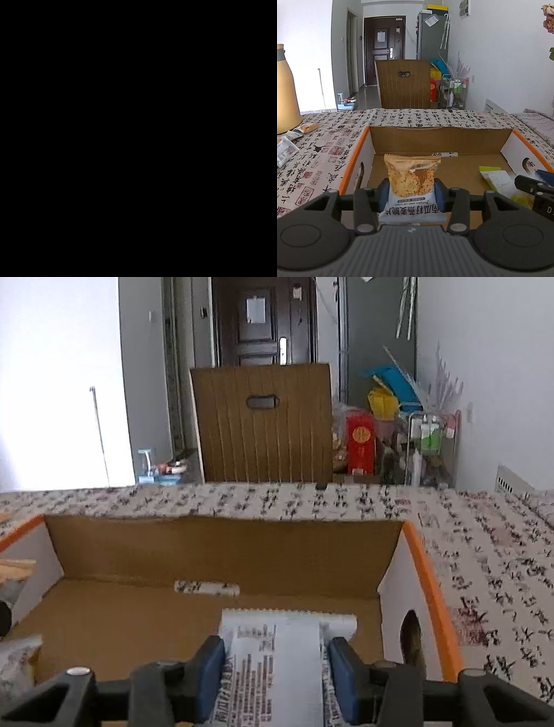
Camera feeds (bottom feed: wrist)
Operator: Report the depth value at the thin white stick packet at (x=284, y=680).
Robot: about 116 millimetres
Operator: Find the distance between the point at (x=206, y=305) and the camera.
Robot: about 4180 millimetres
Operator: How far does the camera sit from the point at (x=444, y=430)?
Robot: about 1830 millimetres
